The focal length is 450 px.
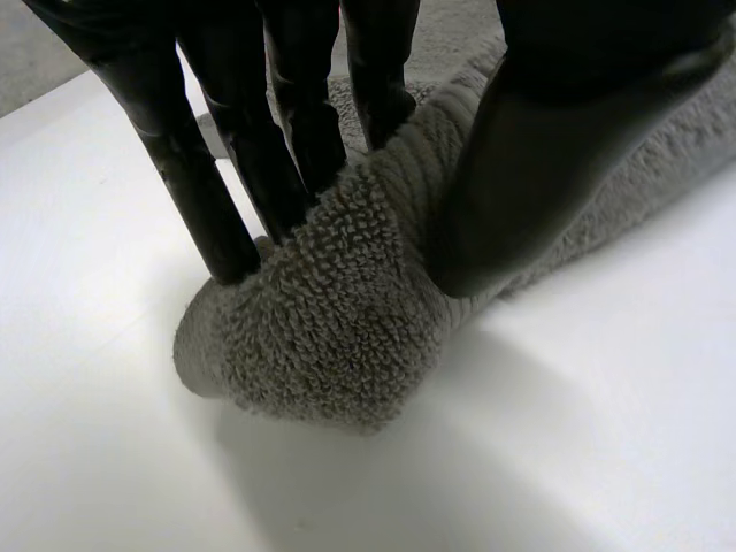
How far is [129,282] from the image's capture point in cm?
28.2

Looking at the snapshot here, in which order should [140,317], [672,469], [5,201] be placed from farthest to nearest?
1. [5,201]
2. [140,317]
3. [672,469]

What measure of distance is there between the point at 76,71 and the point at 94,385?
1.724 ft

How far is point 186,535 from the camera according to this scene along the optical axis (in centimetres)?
18.6

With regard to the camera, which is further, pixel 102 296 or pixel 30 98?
pixel 30 98

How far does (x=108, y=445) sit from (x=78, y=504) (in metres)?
0.026

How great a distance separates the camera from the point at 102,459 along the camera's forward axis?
0.697 ft

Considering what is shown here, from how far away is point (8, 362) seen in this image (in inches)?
10.23

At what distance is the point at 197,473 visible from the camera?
20.1 cm

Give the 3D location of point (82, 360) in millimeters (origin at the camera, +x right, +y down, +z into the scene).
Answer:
(-161, 45, 251)

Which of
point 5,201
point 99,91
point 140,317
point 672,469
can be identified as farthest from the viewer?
point 99,91

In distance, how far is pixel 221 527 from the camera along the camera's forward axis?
185 millimetres

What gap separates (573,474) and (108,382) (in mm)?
228

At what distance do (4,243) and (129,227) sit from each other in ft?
0.320

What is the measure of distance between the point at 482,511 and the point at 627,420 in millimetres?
67

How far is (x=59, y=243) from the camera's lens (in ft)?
1.035

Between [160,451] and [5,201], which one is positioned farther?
[5,201]

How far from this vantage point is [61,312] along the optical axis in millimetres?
276

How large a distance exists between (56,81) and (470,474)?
674mm

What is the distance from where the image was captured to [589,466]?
169mm

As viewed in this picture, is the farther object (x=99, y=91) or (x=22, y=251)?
(x=99, y=91)

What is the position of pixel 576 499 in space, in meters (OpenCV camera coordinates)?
(0.076, 0.080, 0.163)

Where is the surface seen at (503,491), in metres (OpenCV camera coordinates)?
(0.051, 0.080, 0.170)
